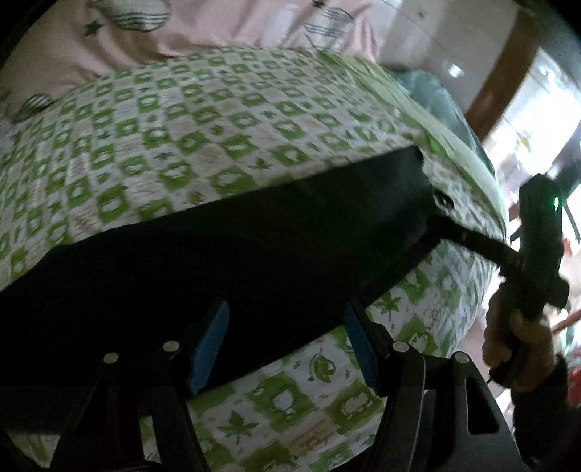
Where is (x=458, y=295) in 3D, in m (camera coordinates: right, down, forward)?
(0.194, 0.058, 0.192)

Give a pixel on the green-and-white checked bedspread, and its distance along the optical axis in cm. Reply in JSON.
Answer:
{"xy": [203, 119], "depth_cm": 26.7}

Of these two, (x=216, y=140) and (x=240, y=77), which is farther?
(x=240, y=77)

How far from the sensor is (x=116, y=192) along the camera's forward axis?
184mm

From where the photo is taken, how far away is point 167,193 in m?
0.20

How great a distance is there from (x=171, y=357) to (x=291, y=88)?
1.403ft

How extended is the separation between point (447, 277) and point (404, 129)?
0.30 meters

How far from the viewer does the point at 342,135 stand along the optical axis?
282mm

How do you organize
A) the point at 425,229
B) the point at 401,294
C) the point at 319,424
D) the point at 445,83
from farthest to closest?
the point at 445,83 > the point at 425,229 > the point at 401,294 > the point at 319,424

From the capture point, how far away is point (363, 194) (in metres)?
0.23

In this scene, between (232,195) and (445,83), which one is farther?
(445,83)

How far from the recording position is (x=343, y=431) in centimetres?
12.5

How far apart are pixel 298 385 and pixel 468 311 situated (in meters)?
0.21

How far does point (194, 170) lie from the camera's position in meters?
0.22

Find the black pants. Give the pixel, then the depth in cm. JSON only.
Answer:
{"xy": [225, 250], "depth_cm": 17.4}

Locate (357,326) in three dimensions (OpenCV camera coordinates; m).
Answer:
(0.032, 0.038, 0.093)

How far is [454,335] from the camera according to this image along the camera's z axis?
170mm

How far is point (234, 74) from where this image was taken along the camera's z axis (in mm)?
335

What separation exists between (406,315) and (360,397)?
0.08 m
